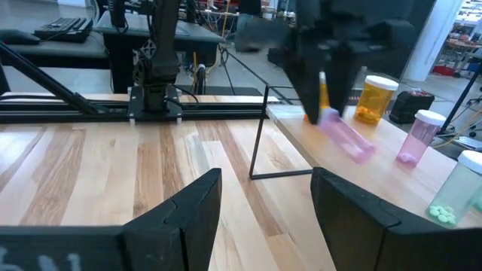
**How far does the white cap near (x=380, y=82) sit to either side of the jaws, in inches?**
right 7.3 in

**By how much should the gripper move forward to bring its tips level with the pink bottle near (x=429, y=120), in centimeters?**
15.2 cm

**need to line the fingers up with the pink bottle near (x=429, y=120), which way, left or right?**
right

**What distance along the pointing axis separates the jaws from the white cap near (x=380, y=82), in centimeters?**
25.9 cm

